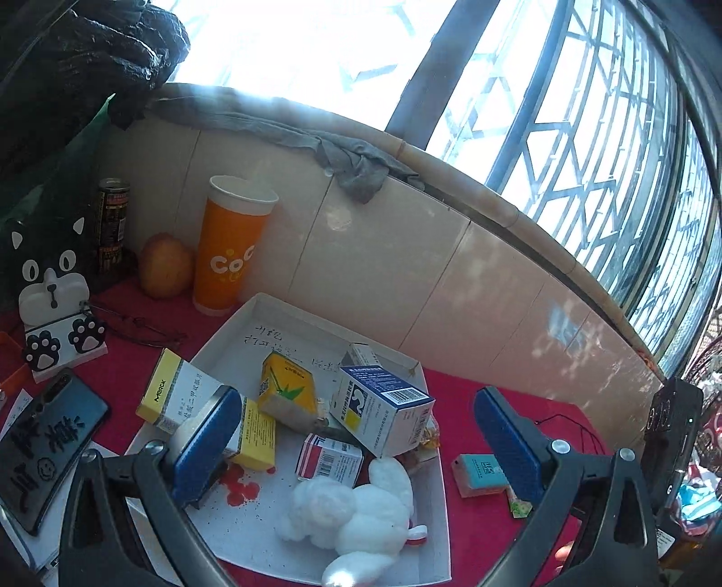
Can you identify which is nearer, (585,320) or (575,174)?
(585,320)

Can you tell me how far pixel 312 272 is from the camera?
1.245 ft

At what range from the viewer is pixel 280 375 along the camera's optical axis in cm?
24.5

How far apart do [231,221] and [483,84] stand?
55.0 cm

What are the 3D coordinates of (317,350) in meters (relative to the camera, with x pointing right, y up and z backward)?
(-0.055, -0.060, -0.376)

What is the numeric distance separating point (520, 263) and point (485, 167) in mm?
234

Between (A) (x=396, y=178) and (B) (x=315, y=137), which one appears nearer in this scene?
(B) (x=315, y=137)

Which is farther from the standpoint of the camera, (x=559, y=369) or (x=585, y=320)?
(x=559, y=369)

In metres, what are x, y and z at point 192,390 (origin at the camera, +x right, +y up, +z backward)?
(-0.124, -0.063, -0.176)

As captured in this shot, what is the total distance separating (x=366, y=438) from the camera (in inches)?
8.21

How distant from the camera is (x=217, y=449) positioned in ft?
0.266

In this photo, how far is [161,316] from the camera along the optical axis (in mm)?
281

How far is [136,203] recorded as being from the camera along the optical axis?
299mm

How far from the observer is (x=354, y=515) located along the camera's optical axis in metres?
0.145

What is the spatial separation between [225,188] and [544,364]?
67.8 cm

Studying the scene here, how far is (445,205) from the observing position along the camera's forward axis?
1.149ft

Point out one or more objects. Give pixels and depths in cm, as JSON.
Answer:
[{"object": "fluffy white plush toy", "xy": [361, 510], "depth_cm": 15.0}, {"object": "waxy orange paper cup", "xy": [226, 249], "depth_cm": 28.2}]

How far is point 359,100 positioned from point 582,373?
84.5 centimetres
